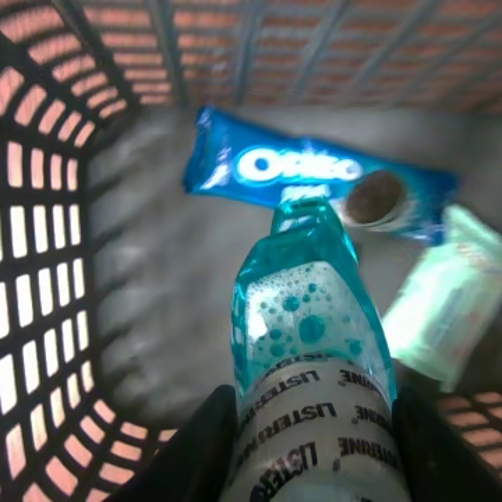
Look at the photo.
[request] If this photo were rotated 180 degrees, would the blue Oreo pack located at [265, 168] end up to the right or left of the pale green packet located at [463, 276]?
[reply] right
[request] Suppose a person claims the blue mouthwash bottle located at [306, 313] is farther from the lens than the blue Oreo pack located at [265, 168]. Is that person right or wrong?
[reply] wrong
[request] If one sentence says the pale green packet located at [463, 276] is not left of centre and another says the pale green packet located at [463, 276] is not right of centre, which sentence is wrong, the first or the second?
[reply] the second
